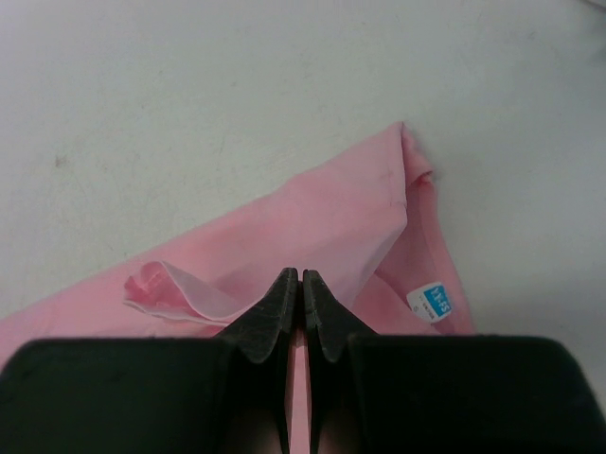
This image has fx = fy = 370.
Q1. Estimate depth: the surface at (x=335, y=222).
A1. 29.0 cm

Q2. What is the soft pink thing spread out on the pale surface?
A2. It is a piece of pink fabric, partly folded over.

Q3. How far does the camera sit from the small pale label at (x=436, y=301)?
A3. 25.9 cm

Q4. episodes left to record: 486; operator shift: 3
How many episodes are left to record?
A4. There are 486 episodes left to record.

Q5. How distant is the surface at (x=209, y=77) from the small pale label at (x=436, y=301)?
A5. 27.7 cm

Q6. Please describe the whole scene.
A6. A dark two-fingered gripper points at a piece of pink fabric lying on a plain pale grey surface. The fabric is folded over in places, and a small pale tag shows on its right side. A blurry dark shape is partly visible in the top right corner.

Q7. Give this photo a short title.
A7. Gripper over pink cloth

Q8. What's the spatial distance between the surface at (x=485, y=322) and the surface at (x=241, y=89)?
A8. 27.3 cm

